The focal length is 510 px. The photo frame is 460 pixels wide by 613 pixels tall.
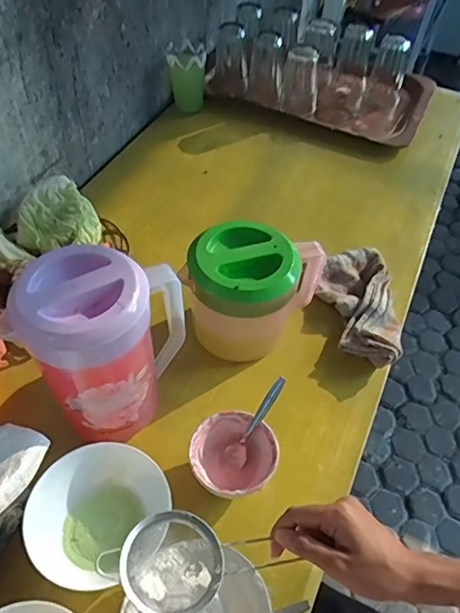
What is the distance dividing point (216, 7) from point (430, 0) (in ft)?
3.73

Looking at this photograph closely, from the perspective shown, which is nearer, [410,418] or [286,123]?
[286,123]

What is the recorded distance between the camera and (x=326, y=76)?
1169 millimetres

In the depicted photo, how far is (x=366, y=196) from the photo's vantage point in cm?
93.4

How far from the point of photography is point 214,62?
1119mm

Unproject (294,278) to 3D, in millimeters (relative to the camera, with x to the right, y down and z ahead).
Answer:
(82, -36, 651)

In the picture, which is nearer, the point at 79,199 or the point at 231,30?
the point at 79,199

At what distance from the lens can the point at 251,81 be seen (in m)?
1.13

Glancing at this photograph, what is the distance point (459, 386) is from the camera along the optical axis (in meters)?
1.59

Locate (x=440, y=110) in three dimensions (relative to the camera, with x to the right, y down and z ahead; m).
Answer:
(0.460, -0.428, 1.124)

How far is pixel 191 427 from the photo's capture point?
0.64m

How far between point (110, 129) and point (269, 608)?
83.4 centimetres

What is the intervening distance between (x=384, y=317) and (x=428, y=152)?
1.530ft

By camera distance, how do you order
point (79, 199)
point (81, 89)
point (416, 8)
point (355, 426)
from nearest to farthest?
point (355, 426)
point (79, 199)
point (81, 89)
point (416, 8)

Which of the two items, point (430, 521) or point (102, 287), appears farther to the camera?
point (430, 521)

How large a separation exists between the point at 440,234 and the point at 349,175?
1166mm

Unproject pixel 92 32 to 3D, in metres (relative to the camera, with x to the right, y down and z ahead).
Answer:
(-0.216, -0.432, 0.829)

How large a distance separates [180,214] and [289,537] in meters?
0.63

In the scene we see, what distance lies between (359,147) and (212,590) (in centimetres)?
88.3

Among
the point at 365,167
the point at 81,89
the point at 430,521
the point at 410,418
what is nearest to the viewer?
the point at 81,89

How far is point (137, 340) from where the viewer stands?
53.0 centimetres

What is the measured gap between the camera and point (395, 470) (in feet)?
4.58

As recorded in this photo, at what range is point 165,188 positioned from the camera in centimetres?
95.9
